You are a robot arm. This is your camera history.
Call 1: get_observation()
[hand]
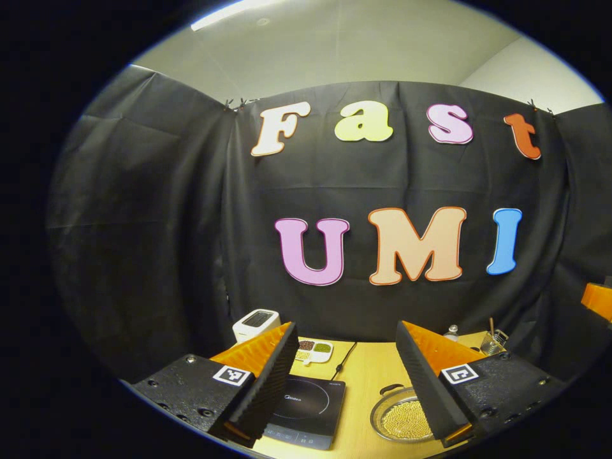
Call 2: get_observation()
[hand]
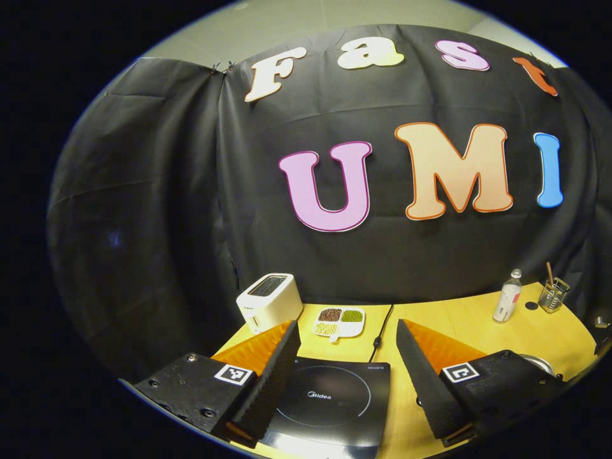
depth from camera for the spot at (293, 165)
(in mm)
593 mm

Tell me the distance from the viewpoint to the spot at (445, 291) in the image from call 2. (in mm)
503 mm

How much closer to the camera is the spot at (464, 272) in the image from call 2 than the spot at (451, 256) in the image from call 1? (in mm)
93 mm

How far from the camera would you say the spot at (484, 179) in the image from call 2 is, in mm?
377 mm

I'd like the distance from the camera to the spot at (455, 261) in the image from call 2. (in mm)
470 mm

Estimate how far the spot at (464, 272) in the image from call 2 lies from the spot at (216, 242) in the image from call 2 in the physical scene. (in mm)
877 mm

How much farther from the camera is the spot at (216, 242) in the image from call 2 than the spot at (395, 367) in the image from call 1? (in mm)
265 mm

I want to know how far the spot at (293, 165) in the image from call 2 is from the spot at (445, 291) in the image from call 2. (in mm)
656 mm

